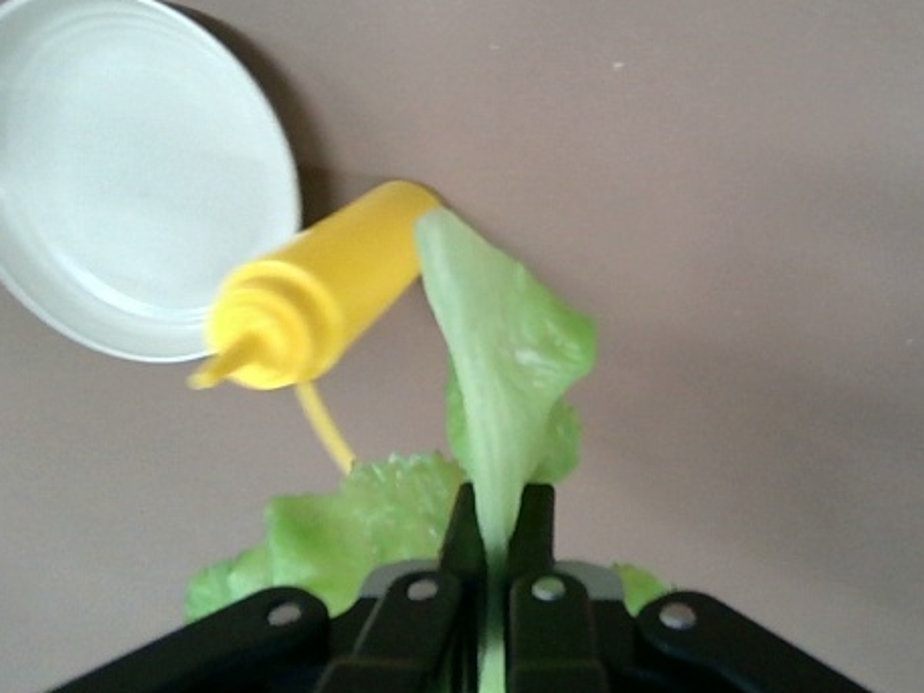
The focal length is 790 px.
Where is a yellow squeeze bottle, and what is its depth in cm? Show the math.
Pixel: (314, 302)
Edges: (289, 243), (349, 346)
Apparent size = sqrt((349 - 289)^2 + (346 - 243)^2) = 119 px
Actual size: about 4.3 cm
Distance from the camera = focal length * actual size / apparent size = 790 * 4.3 / 119 = 28.5 cm
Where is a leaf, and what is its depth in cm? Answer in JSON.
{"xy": [500, 376], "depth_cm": 16.2}
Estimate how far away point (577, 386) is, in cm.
41.5
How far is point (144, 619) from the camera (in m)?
0.527
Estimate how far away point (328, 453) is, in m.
0.457
